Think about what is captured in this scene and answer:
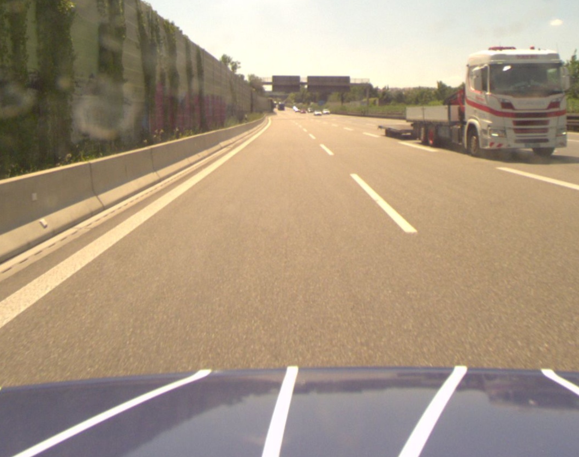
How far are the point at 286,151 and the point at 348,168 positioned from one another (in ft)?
22.2

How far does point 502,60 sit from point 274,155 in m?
9.22

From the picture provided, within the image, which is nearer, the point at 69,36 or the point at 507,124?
the point at 69,36

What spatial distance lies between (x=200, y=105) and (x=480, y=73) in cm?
1641

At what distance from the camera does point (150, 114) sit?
17839 mm

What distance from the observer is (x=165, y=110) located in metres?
20.1

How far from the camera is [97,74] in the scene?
12776mm

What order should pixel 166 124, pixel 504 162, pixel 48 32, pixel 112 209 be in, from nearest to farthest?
1. pixel 112 209
2. pixel 48 32
3. pixel 504 162
4. pixel 166 124

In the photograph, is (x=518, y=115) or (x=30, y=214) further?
(x=518, y=115)

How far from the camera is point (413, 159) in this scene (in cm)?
1690

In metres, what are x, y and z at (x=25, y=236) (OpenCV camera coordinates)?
(-3.24, 0.06, 6.28)

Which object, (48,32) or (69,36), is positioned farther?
(69,36)

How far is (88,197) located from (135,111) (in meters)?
8.94

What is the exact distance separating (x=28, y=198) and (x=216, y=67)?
94.0 feet

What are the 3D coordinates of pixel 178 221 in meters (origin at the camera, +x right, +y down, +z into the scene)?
(-1.76, -0.15, 8.05)

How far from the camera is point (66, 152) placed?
11441 mm

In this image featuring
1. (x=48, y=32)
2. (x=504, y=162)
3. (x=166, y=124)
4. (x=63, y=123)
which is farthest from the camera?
(x=166, y=124)

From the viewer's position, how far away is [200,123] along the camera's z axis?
27874 mm

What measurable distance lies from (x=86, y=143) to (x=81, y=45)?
8.04 feet

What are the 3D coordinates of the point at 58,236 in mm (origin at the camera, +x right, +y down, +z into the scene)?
(-3123, 62, 6911)

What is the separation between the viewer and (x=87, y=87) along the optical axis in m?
12.2

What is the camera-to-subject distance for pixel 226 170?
14.7m

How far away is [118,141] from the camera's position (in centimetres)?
1456
